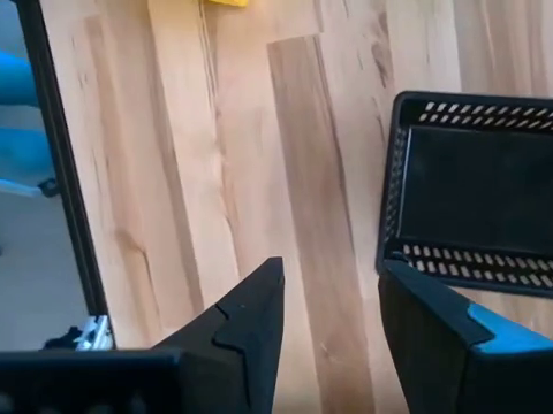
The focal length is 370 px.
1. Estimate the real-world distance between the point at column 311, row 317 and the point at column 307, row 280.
It's about 1.3 inches.
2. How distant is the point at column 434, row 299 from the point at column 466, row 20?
I get 9.5 inches.
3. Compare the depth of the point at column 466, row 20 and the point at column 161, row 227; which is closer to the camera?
Pretty sure it's the point at column 466, row 20.
